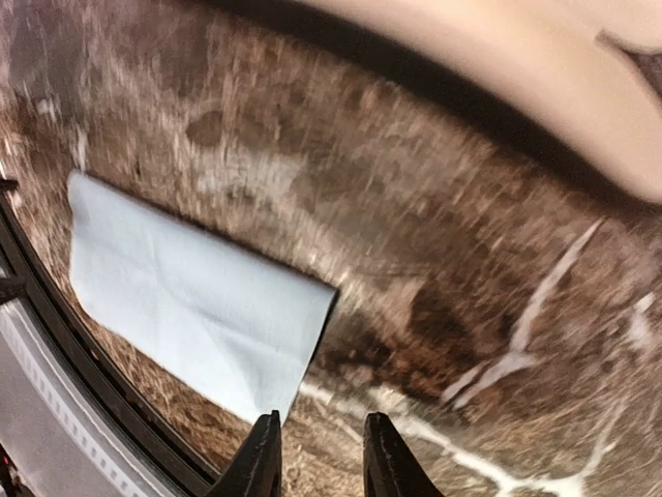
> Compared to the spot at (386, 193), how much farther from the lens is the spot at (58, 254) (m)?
0.063 metres
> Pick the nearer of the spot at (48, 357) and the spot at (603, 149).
the spot at (603, 149)
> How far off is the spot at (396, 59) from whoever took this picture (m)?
0.088 metres
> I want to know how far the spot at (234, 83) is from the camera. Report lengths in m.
0.106 metres
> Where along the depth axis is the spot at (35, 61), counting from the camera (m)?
0.147 metres
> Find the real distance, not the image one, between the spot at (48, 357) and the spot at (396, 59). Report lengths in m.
0.260 metres
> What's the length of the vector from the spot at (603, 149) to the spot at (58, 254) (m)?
0.241 metres
